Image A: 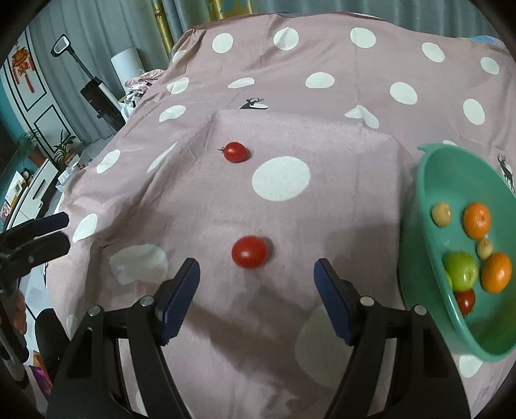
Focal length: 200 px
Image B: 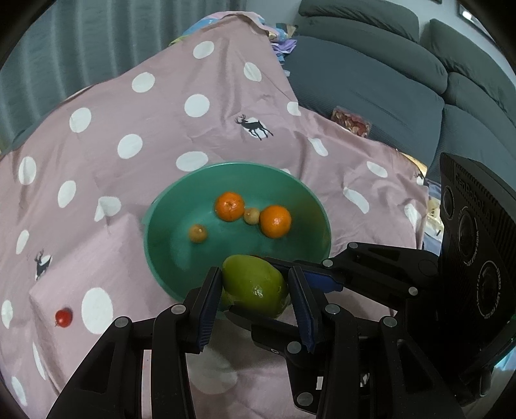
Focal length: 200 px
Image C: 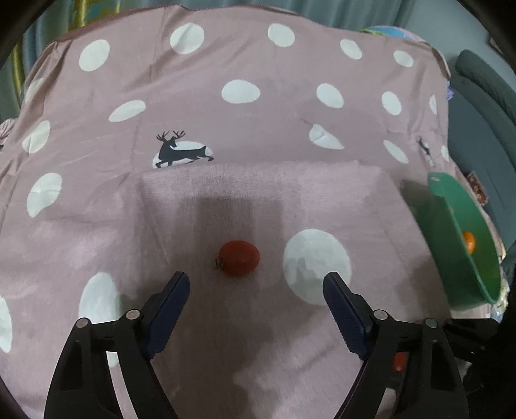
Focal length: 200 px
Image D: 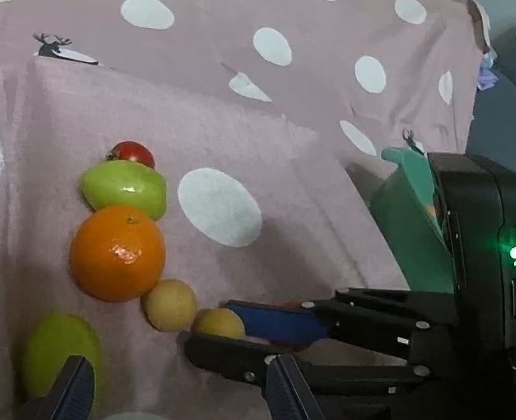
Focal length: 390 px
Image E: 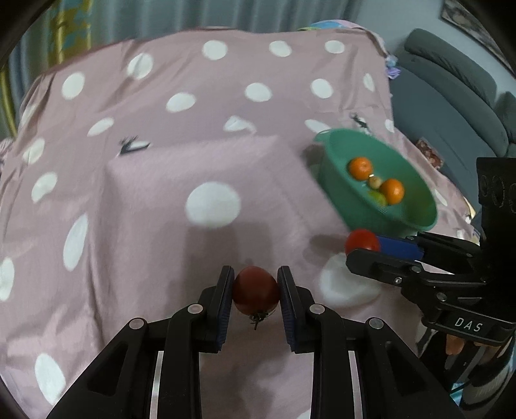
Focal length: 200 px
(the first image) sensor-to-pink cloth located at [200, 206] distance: 22.6 cm
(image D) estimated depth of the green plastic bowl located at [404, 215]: 31.3 cm
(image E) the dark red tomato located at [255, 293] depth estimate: 10.3 cm
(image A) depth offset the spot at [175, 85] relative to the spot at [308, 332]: 34.6 cm
